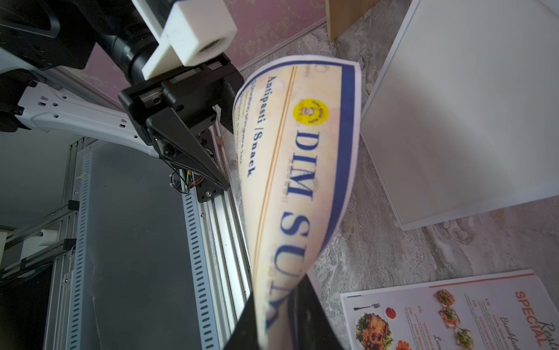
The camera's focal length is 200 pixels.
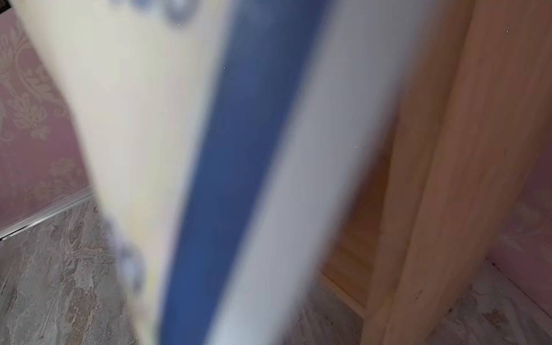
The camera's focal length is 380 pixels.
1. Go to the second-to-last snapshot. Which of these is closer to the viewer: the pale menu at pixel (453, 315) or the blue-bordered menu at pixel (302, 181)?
The blue-bordered menu
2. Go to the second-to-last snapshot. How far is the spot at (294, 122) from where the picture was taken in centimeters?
Roughly 8.0 cm
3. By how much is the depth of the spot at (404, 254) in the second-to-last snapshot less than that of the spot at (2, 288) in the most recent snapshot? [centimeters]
17.1 cm
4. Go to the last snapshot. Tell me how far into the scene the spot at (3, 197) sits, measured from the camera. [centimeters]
Roughly 62.4 cm
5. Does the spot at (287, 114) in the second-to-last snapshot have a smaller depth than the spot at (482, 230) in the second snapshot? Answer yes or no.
Yes
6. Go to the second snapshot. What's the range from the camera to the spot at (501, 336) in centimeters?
Roughly 48.4 cm
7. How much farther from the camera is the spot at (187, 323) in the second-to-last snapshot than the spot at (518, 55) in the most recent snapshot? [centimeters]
25.9 cm
